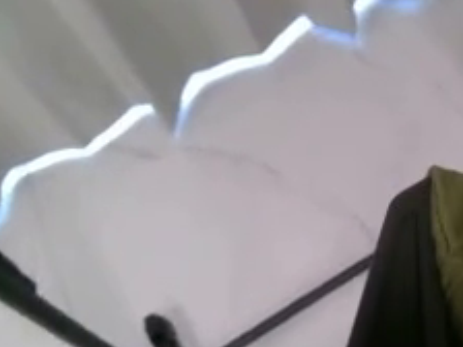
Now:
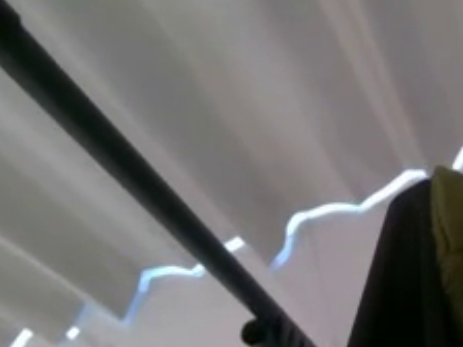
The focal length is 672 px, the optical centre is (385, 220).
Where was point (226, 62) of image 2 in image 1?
out of view
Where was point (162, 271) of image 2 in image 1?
out of view
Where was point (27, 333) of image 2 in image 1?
out of view
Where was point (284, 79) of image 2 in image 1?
out of view
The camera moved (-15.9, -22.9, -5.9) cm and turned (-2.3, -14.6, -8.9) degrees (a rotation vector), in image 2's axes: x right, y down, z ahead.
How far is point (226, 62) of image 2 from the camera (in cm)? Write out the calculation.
Match in image 1: out of view, so can't triangulate
Depth by eye ~ 115.1 cm
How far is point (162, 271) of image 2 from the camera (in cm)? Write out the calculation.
Match in image 1: out of view, so can't triangulate
Depth by eye ~ 156.6 cm
